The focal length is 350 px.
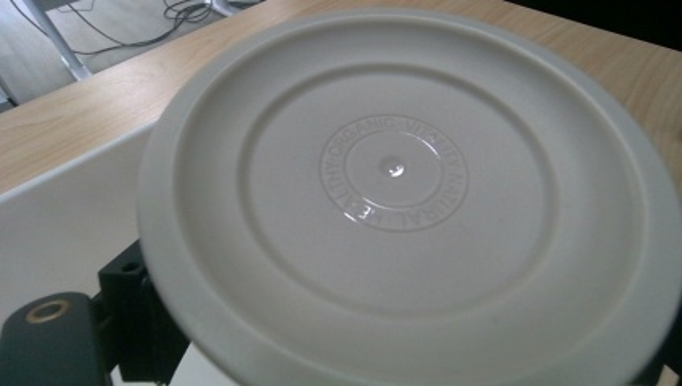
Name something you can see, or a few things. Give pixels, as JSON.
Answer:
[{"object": "round white plate", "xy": [402, 193]}]

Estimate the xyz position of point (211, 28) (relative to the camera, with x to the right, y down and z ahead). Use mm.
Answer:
(-139, -177, 372)

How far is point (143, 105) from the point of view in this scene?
295 mm

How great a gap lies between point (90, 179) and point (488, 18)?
388mm

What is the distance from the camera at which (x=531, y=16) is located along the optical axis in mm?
363

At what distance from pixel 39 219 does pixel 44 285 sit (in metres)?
0.03

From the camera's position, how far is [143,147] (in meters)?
0.13

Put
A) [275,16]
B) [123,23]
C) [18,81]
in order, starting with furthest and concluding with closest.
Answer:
[123,23] > [18,81] > [275,16]

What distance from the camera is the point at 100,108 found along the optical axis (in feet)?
0.97

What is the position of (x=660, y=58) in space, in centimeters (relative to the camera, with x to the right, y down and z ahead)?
(28.0, -11.8, 30.4)

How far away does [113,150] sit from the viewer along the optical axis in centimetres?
12.5

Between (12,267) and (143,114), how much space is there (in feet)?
0.64

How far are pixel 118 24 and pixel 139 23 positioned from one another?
10.0 cm

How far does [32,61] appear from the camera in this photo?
5.005ft

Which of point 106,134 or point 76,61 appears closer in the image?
point 106,134

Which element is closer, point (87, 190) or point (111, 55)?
point (87, 190)

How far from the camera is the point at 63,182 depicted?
4.71 inches

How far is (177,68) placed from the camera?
12.87 inches
